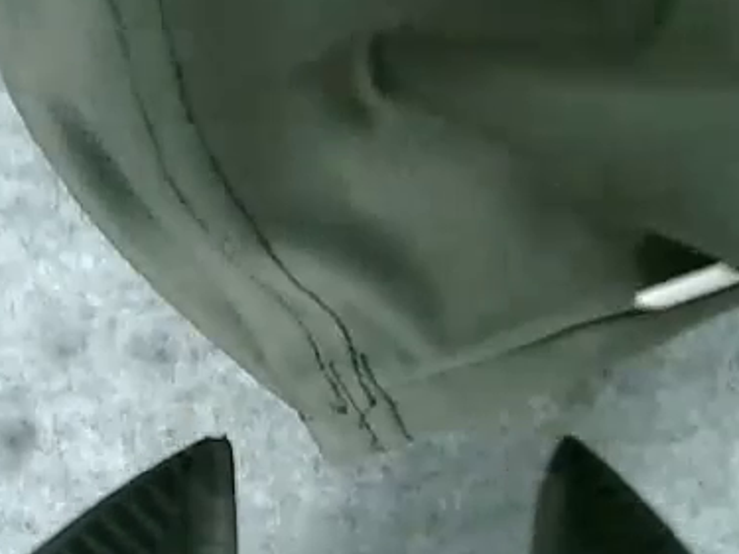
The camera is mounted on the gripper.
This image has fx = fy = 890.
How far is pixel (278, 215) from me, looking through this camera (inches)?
The camera is 6.1 inches from pixel (278, 215).
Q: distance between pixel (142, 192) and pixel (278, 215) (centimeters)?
~2.4 centimeters
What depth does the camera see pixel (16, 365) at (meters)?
About 0.178 meters.
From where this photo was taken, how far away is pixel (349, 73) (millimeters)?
Its depth is about 156 millimeters.
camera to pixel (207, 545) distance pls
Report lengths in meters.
It's 0.119 meters away.
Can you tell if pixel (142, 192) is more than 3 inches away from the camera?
Yep.
